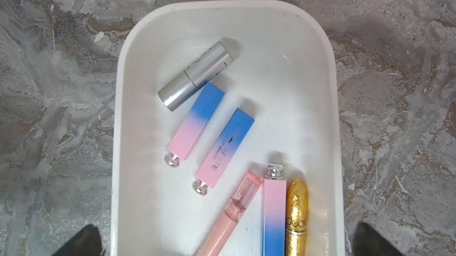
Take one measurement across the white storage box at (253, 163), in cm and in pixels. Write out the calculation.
Actual span ≈ 16.7 cm
Endpoints: (113, 163), (340, 163)
Apparent span = 340 - 113 = 227 px
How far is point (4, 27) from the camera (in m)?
0.29
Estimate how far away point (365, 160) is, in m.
0.25
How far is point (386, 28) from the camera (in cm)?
26.1
